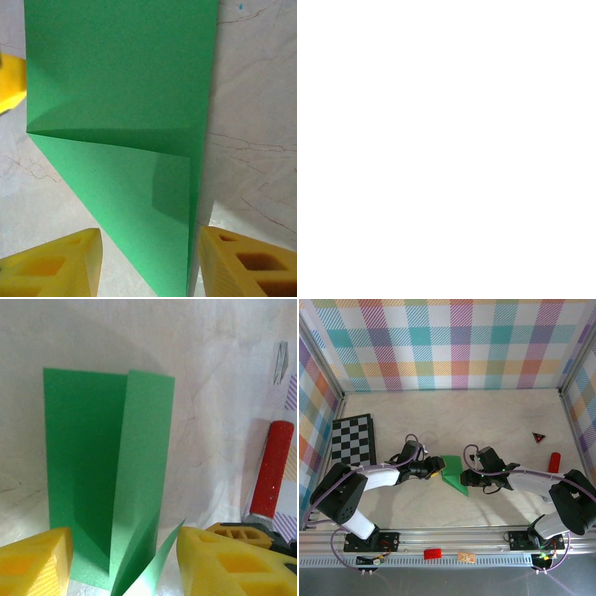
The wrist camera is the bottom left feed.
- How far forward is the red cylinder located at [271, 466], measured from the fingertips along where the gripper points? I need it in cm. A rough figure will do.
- 32 cm.
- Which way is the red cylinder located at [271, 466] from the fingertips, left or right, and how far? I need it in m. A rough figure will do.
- 0.28 m right.
